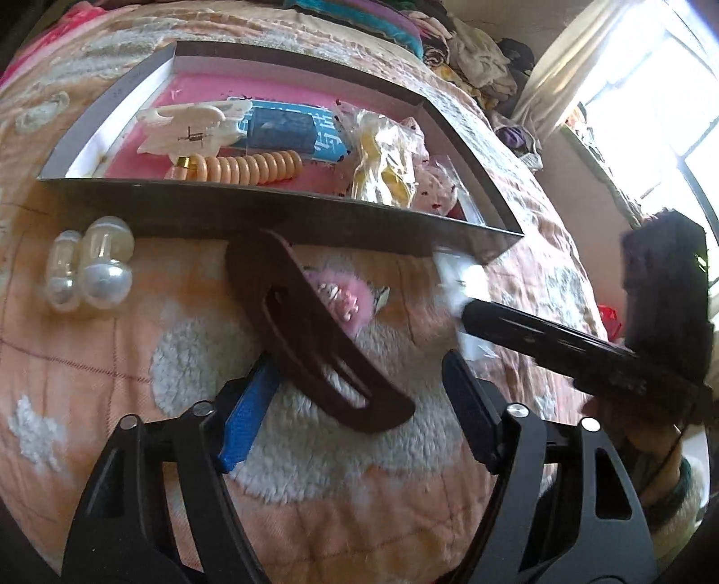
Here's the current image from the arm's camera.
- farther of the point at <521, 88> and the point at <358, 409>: The point at <521, 88>
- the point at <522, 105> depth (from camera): 1250 millimeters
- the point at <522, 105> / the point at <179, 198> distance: 1954 millimeters
